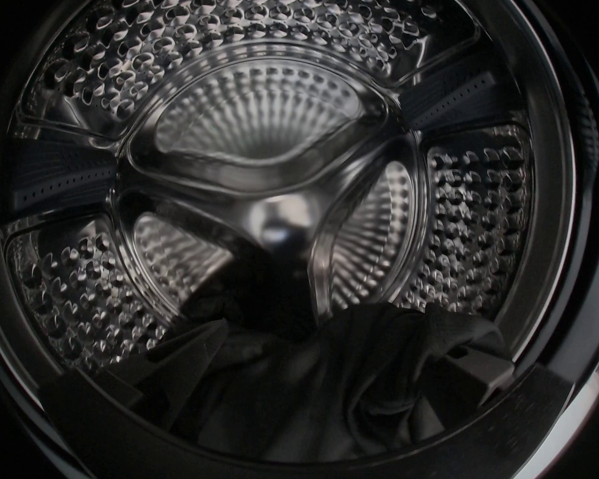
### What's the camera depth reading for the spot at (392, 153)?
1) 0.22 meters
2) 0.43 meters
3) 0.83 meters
1)

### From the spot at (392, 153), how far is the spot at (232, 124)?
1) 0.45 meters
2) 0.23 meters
2)

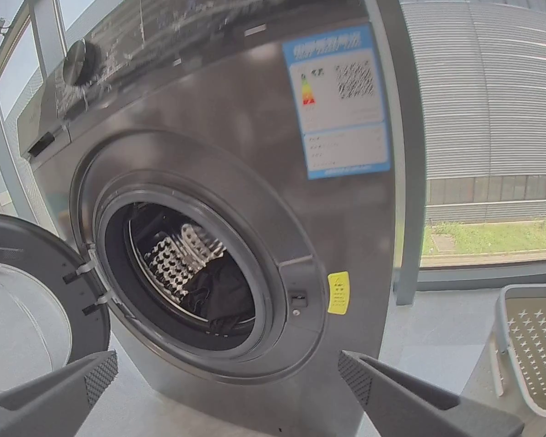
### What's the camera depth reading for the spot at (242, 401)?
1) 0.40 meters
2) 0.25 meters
1)

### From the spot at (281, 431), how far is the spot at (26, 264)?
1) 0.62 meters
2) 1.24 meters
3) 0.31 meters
1)

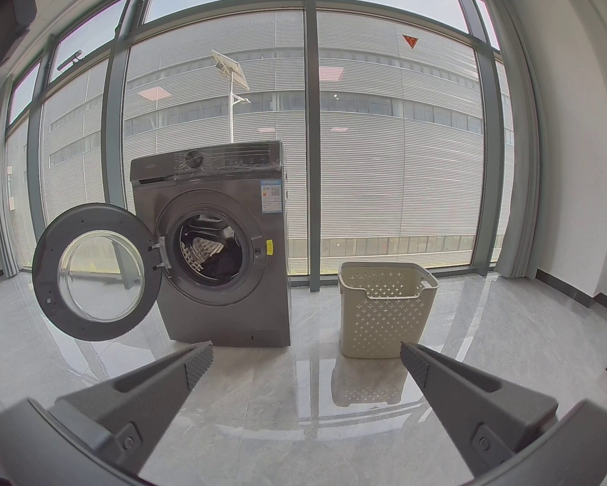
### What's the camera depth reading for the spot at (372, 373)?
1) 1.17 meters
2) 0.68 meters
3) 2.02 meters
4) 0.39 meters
2)

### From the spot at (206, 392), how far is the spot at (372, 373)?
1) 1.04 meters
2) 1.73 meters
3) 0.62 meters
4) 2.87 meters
3)

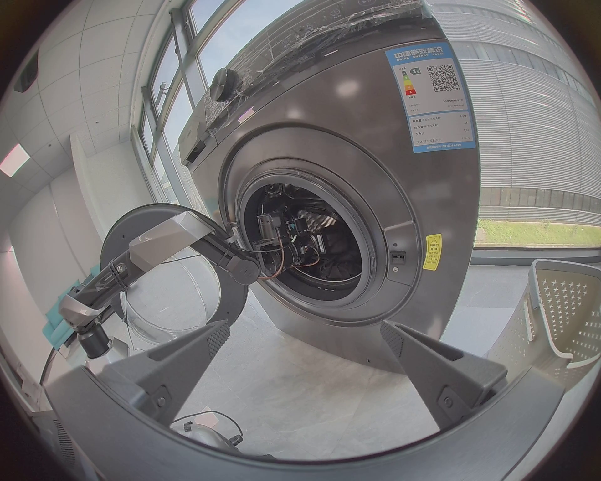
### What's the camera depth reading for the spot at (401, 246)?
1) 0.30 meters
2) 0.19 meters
2)

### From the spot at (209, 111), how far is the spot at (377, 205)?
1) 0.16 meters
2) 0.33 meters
2)

